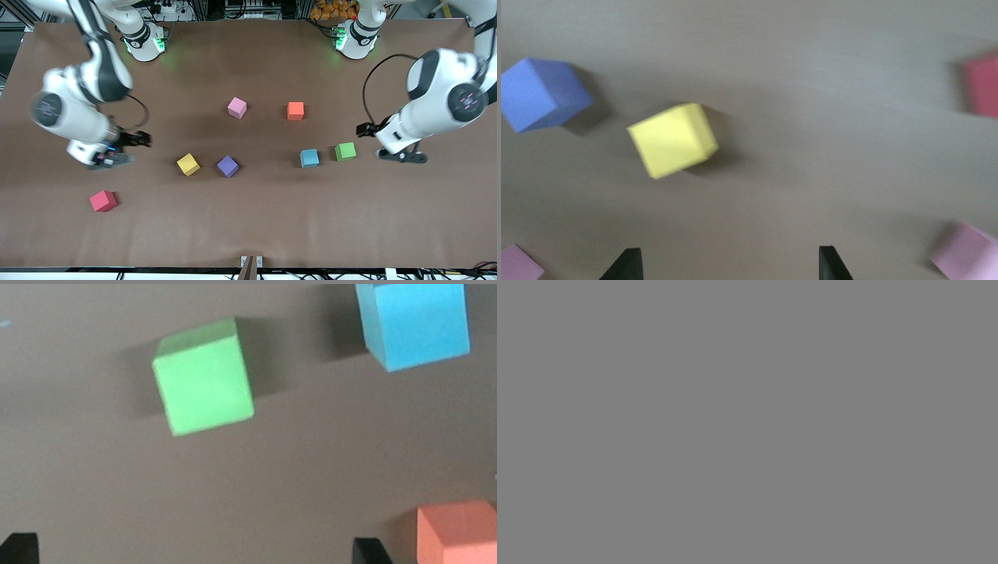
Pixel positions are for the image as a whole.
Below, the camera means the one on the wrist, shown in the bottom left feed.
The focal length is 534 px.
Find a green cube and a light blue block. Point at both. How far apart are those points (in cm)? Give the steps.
Green cube: pixel (202, 379), depth ≈ 36.7 cm
Light blue block: pixel (412, 311), depth ≈ 35.8 cm
Offset across the image ≈ 14.9 cm
Depth offset = 36.7 - 35.8 = 0.9 cm
Total distance = √(offset across the image² + depth offset²) = √(14.9² + 0.9²) = 14.9 cm
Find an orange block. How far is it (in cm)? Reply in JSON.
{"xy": [467, 552], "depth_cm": 42.1}
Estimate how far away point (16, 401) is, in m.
0.43
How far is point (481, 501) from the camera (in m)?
0.47
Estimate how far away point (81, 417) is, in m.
0.44
